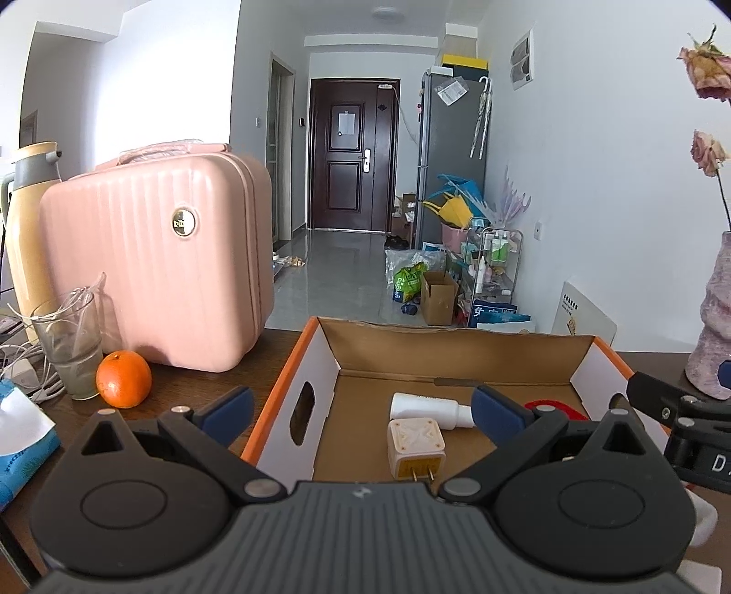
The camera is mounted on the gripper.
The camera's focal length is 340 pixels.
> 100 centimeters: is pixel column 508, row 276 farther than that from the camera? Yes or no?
yes
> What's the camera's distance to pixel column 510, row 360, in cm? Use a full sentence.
The distance between the lens and pixel column 510, row 360 is 35.1 centimeters.
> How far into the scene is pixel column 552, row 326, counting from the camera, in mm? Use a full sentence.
The distance between the lens and pixel column 552, row 326 is 1348 millimeters.
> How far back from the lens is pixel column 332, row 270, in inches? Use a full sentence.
Seen from the camera, pixel column 332, row 270 lies at a depth of 123.1 inches.
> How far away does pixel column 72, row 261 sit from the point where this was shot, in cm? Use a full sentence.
In this image, the depth of pixel column 72, row 261 is roughly 29.2 centimeters.
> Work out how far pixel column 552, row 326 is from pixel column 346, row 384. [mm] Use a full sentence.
A straight line from pixel column 552, row 326 to pixel column 346, row 384 would be 1306 millimeters long.
